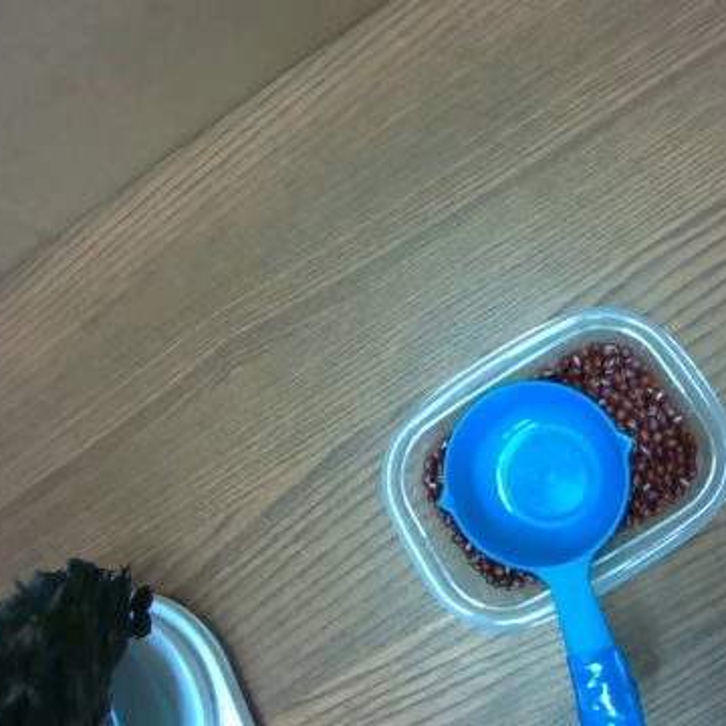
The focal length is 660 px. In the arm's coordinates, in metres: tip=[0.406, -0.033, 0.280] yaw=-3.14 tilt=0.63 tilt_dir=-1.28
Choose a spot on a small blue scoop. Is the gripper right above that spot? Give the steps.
Small blue scoop: at (537, 456)
Where the gripper would land: (548, 514)
Gap right in the image ≈ -0.005 m
Gap up in the image ≈ 0.027 m
Image right, in the arm's axes = (cos(yaw), sin(yaw)) = (cos(-3.14), sin(-3.14)) = (-1.000, -0.002)
Image up, in the arm's axes = (-sin(yaw), cos(yaw)) = (0.002, -1.000)
Move = gap right · image right + gap up · image up = -0.005 · (-1.000, -0.002) + 0.027 · (0.002, -1.000) = (0.005, -0.027) m
New position = tip + move = (0.406, -0.033) + (0.005, -0.027) = (0.411, -0.060) m
Distance to move = √(0.005² + (-0.027)²) = 0.027 m
Lined up (within 0.02 m)? 0.027 ≥ 0.02, so no
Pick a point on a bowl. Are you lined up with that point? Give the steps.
Bowl: at (491, 608)
Where the gripper would land: (548, 514)
Gap right in the image ≈ -0.026 m
Gap up in the image ≈ -0.042 m
Image right, in the arm's axes = (cos(yaw), sin(yaw)) = (cos(-3.14), sin(-3.14)) = (-1.000, -0.002)
Image up, in the arm's axes = (-sin(yaw), cos(yaw)) = (0.002, -1.000)
Move = gap right · image right + gap up · image up = -0.026 · (-1.000, -0.002) + (-0.042) · (0.002, -1.000) = (0.026, 0.042) m
New position = tip + move = (0.406, -0.033) + (0.026, 0.042) = (0.432, 0.009) m
Distance to move = √(0.026² + 0.042²) = 0.049 m
Lined up (within 0.02 m)? 0.049 ≥ 0.02, so no
